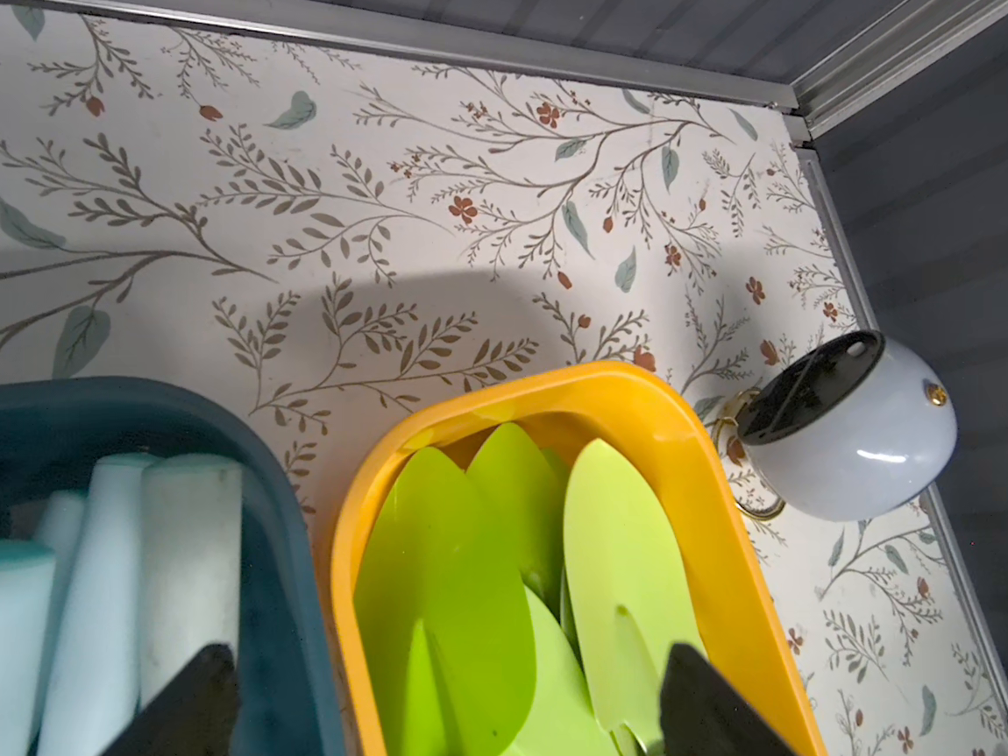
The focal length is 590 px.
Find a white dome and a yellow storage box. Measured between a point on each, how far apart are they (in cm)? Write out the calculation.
White dome: pixel (869, 443), depth: about 25.4 cm
Yellow storage box: pixel (678, 407), depth: about 23.7 cm
Difference in the image plane: about 9.0 cm
Depth difference = 25.4 - 23.7 = 1.7 cm
Straight-line distance = sqrt(difference in the image plane^2 + depth difference^2) = sqrt(9.0^2 + 1.7^2) = 9.2 cm
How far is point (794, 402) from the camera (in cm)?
29.2
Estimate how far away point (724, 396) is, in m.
0.34
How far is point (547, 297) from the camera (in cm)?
31.0
